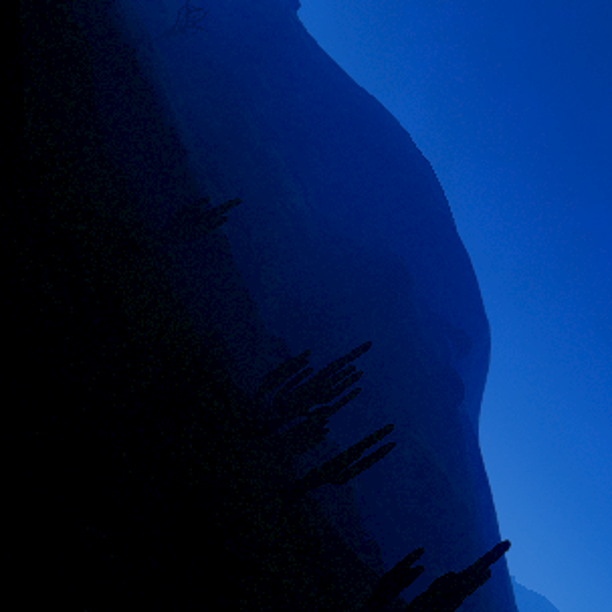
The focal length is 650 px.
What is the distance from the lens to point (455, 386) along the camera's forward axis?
75.0 meters

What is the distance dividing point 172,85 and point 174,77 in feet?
14.4

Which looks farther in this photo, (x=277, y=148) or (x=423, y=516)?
(x=277, y=148)

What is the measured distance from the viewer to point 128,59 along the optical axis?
34947 millimetres

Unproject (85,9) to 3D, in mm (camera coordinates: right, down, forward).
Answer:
(-9611, -13064, 29042)

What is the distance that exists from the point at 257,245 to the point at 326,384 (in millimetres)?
35214

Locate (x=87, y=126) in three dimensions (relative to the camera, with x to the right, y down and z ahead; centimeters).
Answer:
(-686, -571, 2111)

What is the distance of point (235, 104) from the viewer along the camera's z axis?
71.0 m

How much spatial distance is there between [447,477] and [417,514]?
830cm

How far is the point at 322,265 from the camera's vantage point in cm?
6841

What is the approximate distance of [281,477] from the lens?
64.3 feet

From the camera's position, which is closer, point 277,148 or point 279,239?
point 279,239

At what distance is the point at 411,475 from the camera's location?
56265 millimetres

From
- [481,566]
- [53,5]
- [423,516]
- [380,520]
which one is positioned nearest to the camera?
[481,566]

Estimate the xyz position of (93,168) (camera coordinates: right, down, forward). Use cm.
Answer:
(-695, -456, 2208)

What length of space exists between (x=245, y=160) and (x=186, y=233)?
38.7 meters

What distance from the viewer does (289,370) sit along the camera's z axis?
89.7ft

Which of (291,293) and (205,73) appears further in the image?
(205,73)

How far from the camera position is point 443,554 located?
55.3 m

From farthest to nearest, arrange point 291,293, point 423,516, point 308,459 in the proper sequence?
point 291,293
point 423,516
point 308,459

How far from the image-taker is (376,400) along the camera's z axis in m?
60.4

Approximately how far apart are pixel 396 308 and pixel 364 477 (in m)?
24.2

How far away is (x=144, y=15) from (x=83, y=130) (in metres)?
53.4
